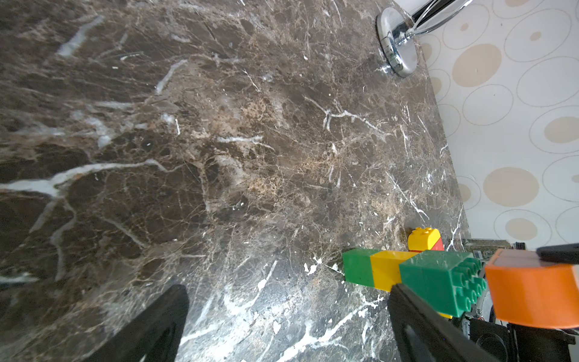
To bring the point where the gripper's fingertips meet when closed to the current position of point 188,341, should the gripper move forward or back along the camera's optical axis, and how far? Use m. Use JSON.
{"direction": "forward", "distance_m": 0.048}

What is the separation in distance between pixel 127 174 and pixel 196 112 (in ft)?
0.230

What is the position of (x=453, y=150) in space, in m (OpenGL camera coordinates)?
(0.535, 0.093, -0.647)

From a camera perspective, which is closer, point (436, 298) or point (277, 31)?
point (436, 298)

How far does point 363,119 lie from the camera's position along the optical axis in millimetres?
337

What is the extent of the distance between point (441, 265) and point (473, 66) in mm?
705

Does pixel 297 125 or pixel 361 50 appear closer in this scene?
pixel 297 125

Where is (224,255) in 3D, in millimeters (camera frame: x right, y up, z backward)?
(-52, -57, -168)

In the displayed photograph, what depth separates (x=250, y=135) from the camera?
0.665 ft

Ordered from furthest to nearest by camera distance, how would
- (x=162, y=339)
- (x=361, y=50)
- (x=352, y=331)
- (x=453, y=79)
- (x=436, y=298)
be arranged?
(x=453, y=79)
(x=361, y=50)
(x=352, y=331)
(x=436, y=298)
(x=162, y=339)

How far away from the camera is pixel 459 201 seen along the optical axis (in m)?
0.575

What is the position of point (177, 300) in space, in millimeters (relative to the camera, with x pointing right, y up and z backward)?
(-46, -48, -86)

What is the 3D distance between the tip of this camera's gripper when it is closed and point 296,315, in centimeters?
12.7

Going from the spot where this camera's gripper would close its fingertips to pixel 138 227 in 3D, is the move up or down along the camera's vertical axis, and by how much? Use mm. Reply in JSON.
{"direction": "up", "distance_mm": 21}

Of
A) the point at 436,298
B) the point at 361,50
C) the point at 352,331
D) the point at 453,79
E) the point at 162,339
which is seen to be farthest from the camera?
the point at 453,79

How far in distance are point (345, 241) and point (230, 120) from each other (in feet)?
0.629

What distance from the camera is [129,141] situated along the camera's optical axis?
0.143 m

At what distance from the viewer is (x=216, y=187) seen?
17.4 centimetres

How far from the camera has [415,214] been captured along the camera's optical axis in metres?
0.392

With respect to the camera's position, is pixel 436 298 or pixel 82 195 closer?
pixel 82 195

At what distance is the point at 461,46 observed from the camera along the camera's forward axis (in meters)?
0.603

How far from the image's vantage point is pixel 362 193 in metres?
0.299

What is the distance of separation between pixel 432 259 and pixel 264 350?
0.165 m

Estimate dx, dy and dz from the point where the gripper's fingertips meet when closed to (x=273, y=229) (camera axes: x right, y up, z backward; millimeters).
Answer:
(-13, 6, -105)

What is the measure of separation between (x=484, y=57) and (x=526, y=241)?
49.1cm

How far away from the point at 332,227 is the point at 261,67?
193mm

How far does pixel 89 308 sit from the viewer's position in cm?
11.8
